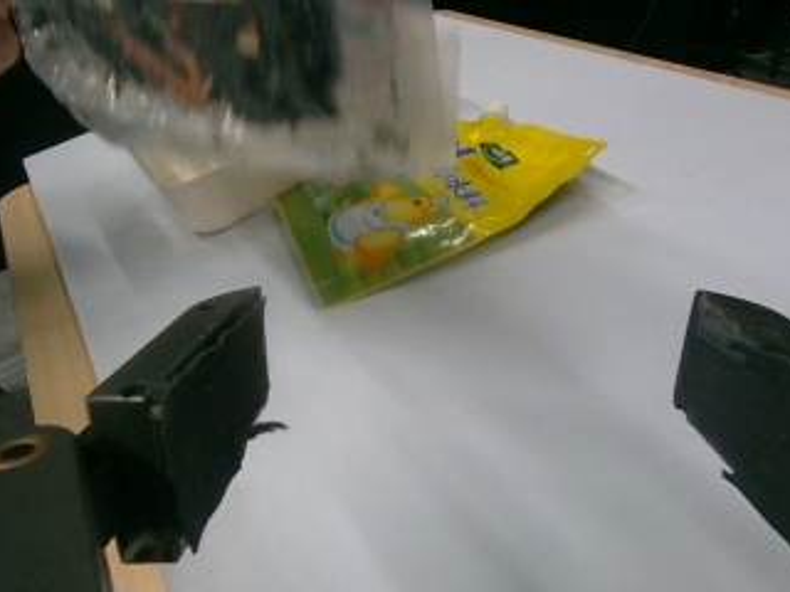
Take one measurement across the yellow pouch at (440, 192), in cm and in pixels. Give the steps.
Real size ~ 19.5 cm
Edge pixels: (303, 252), (570, 137)
Size in the image = sqrt((570 - 303)**2 + (252 - 137)**2) = 291 px
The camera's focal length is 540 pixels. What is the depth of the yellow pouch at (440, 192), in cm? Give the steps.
Distance = focal length * real size / size in the image = 540 * 19.5 / 291 = 36.2 cm
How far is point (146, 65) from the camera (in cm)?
16.8
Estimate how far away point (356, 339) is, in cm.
29.3
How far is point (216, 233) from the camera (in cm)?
39.4
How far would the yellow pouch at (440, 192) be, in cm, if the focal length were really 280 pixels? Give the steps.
Distance = focal length * real size / size in the image = 280 * 19.5 / 291 = 18.8 cm
